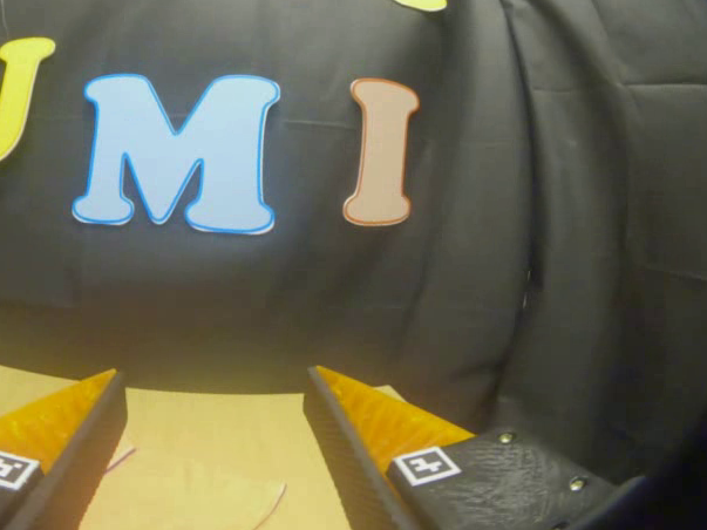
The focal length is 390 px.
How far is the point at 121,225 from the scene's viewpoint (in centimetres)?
52.2

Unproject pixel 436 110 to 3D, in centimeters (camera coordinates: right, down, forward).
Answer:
(19.9, -34.8, 72.2)

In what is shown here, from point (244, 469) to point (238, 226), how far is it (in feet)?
1.45

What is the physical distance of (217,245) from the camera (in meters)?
0.59

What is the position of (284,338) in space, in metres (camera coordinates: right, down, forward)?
(-0.120, 0.154, 0.675)

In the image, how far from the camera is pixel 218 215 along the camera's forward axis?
58.0cm

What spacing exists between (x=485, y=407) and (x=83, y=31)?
1241 mm

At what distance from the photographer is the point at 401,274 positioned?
2.435 ft

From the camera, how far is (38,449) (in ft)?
0.20

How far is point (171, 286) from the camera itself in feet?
1.88

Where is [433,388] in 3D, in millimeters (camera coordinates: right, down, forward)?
(197, 306, 785)

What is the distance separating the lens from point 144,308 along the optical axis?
0.56 metres

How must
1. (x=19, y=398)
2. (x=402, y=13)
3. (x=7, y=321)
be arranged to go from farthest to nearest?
(x=402, y=13), (x=7, y=321), (x=19, y=398)

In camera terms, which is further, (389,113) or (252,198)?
(389,113)

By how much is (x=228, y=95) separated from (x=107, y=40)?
0.27 m

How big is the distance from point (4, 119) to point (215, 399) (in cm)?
72.2

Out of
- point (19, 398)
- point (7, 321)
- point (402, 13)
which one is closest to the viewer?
point (19, 398)

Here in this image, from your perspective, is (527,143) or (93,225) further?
(527,143)

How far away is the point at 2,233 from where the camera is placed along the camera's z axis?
0.43m

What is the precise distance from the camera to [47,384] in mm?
483

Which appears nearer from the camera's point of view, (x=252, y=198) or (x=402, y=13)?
(x=252, y=198)

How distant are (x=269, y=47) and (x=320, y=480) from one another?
2.703ft

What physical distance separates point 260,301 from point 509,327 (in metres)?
0.55
